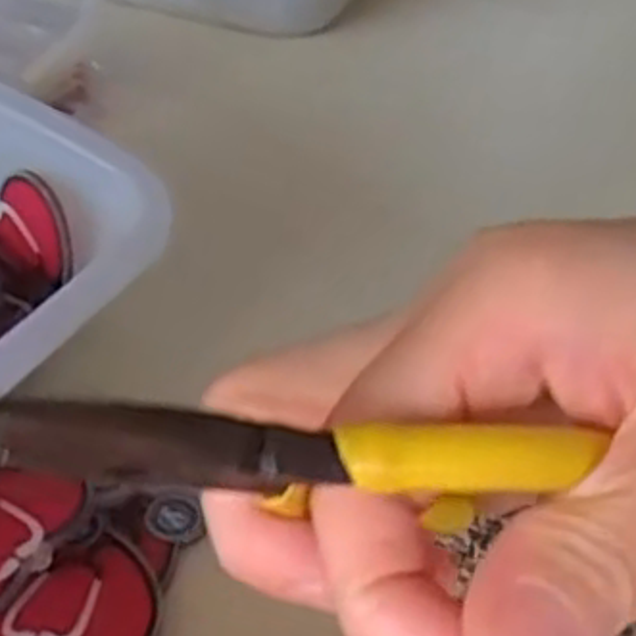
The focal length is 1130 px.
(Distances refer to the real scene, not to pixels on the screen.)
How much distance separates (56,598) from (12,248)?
13.3 cm

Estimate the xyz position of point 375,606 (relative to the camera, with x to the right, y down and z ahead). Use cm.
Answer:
(0.8, 3.8, 15.2)

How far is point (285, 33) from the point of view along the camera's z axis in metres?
0.597

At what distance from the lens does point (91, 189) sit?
14.85 inches

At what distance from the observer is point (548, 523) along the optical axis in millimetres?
155

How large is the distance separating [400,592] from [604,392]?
0.042 meters

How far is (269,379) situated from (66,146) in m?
0.222

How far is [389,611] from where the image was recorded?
15.1 cm

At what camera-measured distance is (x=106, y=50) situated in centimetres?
52.9

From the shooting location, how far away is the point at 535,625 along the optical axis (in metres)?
0.145

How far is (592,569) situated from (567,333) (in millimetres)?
32

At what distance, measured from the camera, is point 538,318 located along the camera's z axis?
0.160 m

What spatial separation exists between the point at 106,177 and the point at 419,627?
0.255m

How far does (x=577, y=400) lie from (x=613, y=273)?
0.75 inches

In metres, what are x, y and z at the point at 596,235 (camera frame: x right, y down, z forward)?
(0.041, -0.012, 0.167)

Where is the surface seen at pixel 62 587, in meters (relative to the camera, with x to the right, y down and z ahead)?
(-0.069, 0.073, 0.310)

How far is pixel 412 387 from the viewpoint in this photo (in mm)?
160

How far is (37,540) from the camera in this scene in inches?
12.29
